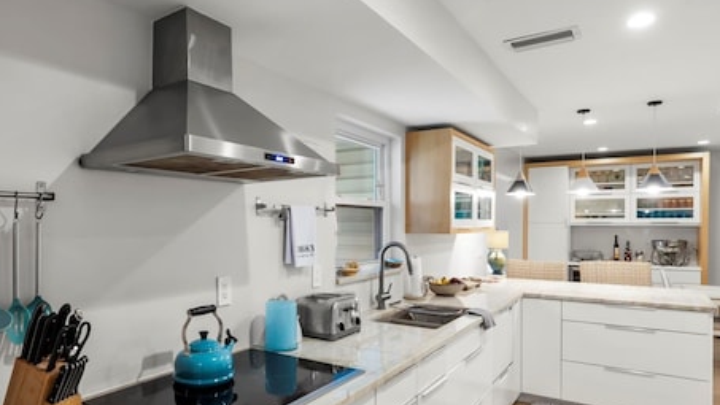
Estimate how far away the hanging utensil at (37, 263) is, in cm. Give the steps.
Endpoints: (43, 197), (35, 310)
Real size ≈ 31.4 cm
Size in the image = √((43 - 35)² + (310 - 197)²) = 113 px
Focal length ≈ 490 px
Depth = focal length × real size / size in the image = 490 × 31.4 / 113 = 136.2 cm
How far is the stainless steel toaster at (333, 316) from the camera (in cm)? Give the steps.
Endpoints: (298, 316), (361, 316)
Real size ≈ 28.1 cm
Size in the image = 361 - 298 = 63 px
Depth = focal length × real size / size in the image = 490 × 28.1 / 63 = 218.6 cm
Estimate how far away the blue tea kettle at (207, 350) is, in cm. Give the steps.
Endpoints: (204, 305), (204, 387)
Real size ≈ 25.8 cm
Size in the image = 387 - 305 = 82 px
Depth = focal length × real size / size in the image = 490 × 25.8 / 82 = 154.2 cm
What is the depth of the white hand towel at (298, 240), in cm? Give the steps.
Endpoints: (300, 205), (300, 268)
Real size ≈ 29.4 cm
Size in the image = 268 - 205 = 63 px
Depth = focal length × real size / size in the image = 490 × 29.4 / 63 = 228.7 cm
